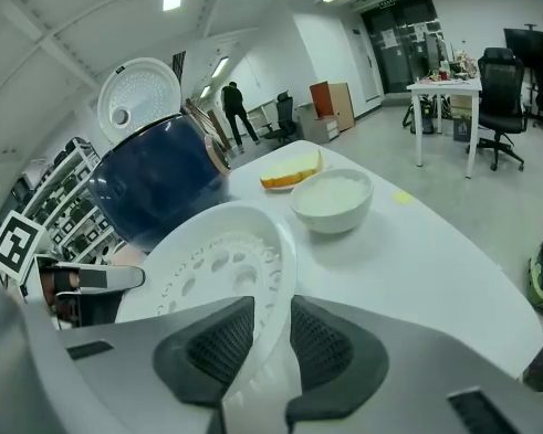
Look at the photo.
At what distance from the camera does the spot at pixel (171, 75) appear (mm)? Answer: Around 326 mm.
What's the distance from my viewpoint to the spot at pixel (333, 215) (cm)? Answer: Around 15.2 cm.
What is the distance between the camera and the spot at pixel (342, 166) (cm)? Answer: Around 31.4 cm.
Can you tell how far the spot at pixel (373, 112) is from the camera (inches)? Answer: Around 123.8 in.
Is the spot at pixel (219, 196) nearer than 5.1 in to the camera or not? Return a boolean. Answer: False
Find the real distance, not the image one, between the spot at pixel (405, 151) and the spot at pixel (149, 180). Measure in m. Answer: Around 2.252 m.
